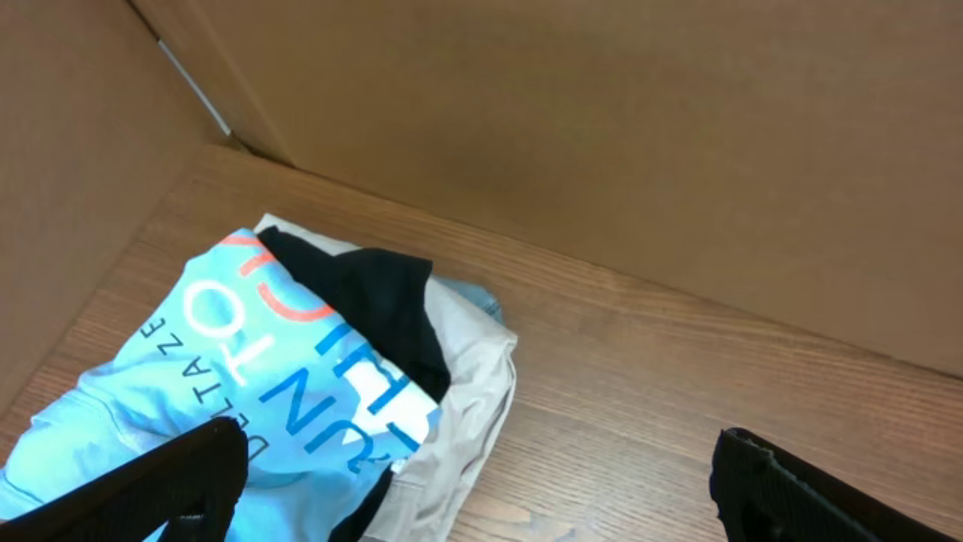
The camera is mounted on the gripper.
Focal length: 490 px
The separation between the fingertips and the black garment seen at (369, 280) measures 310 millimetres.
